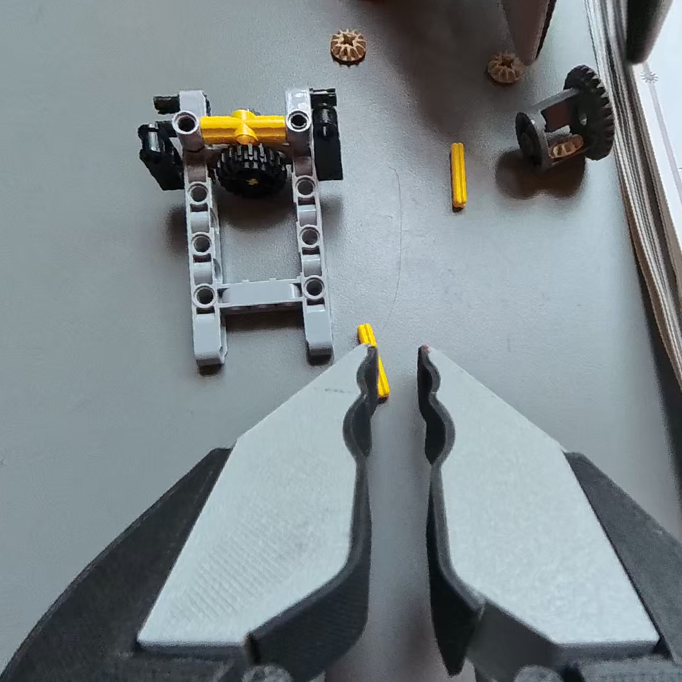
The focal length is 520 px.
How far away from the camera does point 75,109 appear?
200 mm

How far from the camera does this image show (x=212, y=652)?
0.201 ft

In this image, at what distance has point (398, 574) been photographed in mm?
137

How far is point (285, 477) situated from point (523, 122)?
0.481 ft

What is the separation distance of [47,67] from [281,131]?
99 millimetres

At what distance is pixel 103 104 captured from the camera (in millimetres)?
200

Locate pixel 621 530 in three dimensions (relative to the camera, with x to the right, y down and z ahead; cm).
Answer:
(4.3, 2.9, 7.2)

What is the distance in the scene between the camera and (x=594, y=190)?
179 millimetres

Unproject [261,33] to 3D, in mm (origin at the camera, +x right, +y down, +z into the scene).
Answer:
(-26, -110, 210)

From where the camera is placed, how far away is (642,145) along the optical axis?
17.9cm

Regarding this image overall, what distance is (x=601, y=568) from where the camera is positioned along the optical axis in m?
0.066

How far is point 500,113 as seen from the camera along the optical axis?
19.2 cm

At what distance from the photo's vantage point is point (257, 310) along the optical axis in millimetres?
168

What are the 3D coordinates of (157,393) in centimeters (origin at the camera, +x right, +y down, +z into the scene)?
(-5.3, 1.7, 16.1)
